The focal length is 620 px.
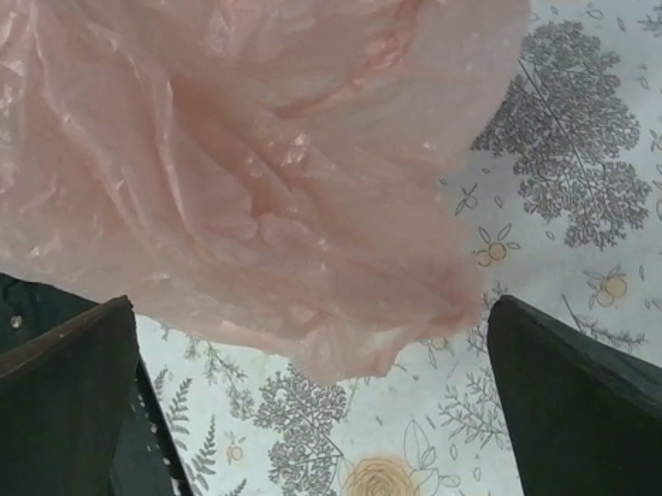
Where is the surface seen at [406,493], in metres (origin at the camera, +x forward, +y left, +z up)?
(0.328, -0.039, -0.130)

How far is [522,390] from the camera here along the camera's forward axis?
126mm

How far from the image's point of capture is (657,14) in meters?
0.325

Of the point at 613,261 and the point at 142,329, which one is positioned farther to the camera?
the point at 142,329

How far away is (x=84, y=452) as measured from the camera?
0.115 meters

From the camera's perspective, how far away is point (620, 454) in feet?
0.284

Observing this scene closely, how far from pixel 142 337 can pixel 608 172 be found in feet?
0.988

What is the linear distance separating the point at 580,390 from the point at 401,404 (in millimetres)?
246

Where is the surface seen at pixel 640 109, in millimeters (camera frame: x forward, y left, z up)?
(320, -160, 72)

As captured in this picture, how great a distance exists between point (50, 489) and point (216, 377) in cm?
28.6

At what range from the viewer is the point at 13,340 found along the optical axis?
0.445 m

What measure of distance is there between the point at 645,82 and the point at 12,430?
33.4 centimetres

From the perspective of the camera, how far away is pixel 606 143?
32.3 centimetres

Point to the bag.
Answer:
(177,98)

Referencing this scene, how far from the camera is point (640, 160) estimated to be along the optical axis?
12.40 inches

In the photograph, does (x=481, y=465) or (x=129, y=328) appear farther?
(x=481, y=465)

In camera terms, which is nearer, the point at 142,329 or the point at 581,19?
the point at 581,19

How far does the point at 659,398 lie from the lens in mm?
85
